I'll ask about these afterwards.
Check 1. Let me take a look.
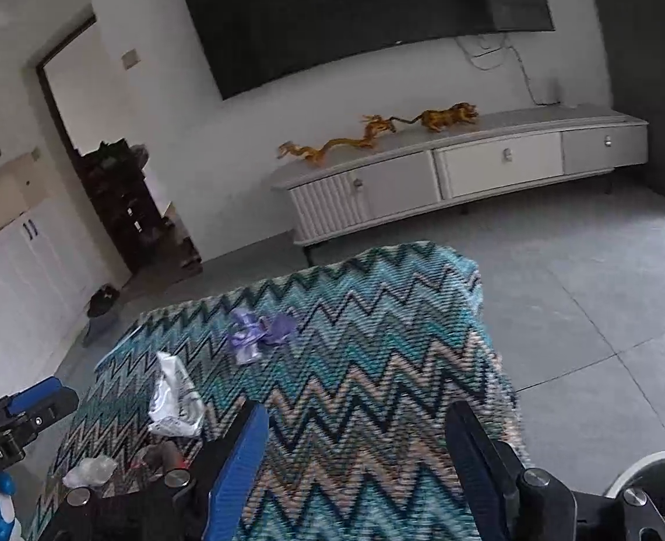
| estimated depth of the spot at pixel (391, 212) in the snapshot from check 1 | 56.4 inches. |
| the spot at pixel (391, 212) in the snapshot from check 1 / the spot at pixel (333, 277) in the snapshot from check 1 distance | 38.6 inches. |
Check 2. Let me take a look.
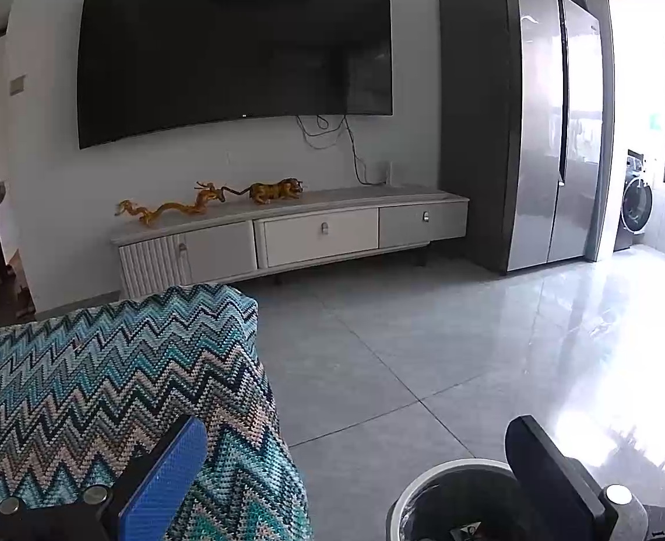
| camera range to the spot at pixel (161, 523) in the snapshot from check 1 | 2.3 inches. |
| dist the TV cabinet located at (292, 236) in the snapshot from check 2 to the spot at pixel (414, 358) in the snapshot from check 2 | 29.8 inches. |
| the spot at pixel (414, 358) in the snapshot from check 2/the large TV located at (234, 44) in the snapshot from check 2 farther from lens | The large TV located at (234, 44) in the snapshot from check 2. |
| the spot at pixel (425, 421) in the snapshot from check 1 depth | 10.8 inches. |
